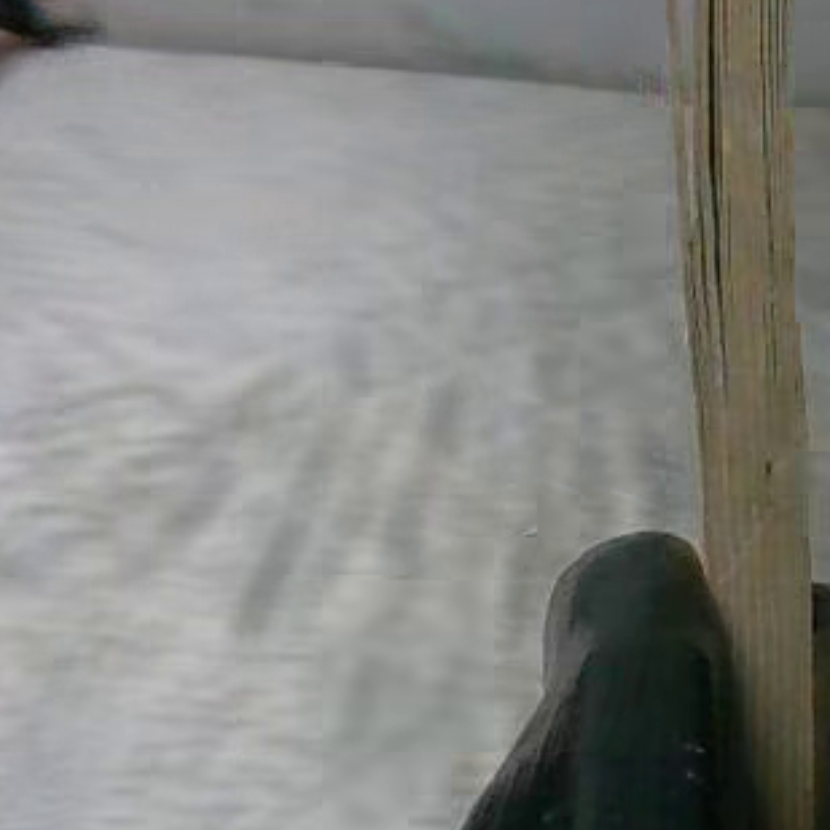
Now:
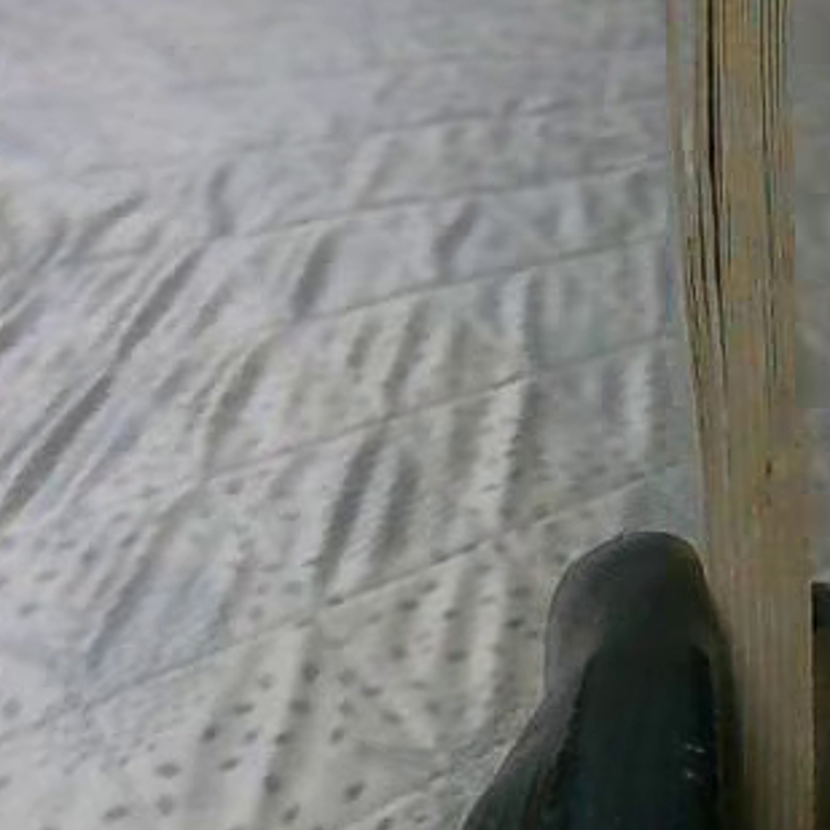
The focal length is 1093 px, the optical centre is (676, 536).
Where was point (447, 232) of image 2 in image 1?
[544, 364]
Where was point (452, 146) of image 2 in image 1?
[532, 292]
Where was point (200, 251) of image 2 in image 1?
[347, 407]
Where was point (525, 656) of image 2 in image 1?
hidden
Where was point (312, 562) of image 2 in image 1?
[504, 646]
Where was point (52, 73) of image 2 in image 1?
[190, 279]
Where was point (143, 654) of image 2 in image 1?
[387, 735]
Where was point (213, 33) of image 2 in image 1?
[311, 227]
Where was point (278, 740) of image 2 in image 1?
hidden
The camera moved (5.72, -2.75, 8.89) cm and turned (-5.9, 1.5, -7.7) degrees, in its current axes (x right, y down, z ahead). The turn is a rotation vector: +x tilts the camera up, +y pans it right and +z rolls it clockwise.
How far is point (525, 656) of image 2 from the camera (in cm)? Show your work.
Match in image 1: hidden, so can't triangulate
Depth by eye ~ 49.8 cm
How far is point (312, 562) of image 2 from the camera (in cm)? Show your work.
Match in image 1: (504, 646)
Lens distortion: small
Without the rotation = (504, 646) rotated by (5.9, -1.5, 7.7) degrees = (470, 508)
Disparity in x = 470 - 312 = 158 px
Pixels from centre = 470 - 676 = -206 px
Depth = (focal length * move right - pixels from centre * move ahead) / disparity = (1093 * 5.72 - (-206) * 8.89) / 158 = (6251.96 - (-1831.34)) / 158 = 8083.3 / 158 = 51.2 cm
